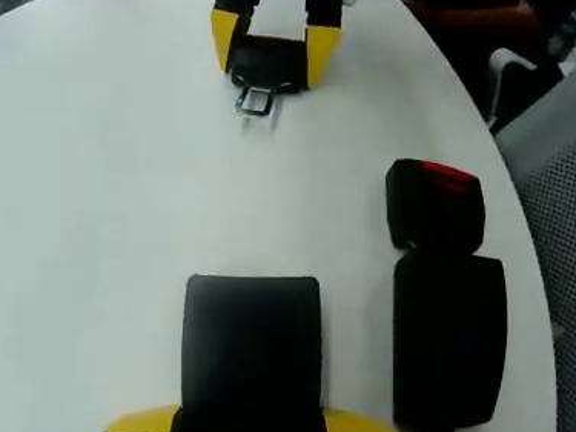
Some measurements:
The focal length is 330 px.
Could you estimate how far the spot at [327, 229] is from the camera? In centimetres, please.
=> 16.3
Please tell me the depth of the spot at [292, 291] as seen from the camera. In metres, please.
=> 0.108
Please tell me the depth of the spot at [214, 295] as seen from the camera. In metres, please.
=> 0.106
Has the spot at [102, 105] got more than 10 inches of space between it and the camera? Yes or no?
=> No
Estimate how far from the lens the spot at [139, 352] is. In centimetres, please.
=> 12.2
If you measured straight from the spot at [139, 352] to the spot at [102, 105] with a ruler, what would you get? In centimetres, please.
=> 17.6
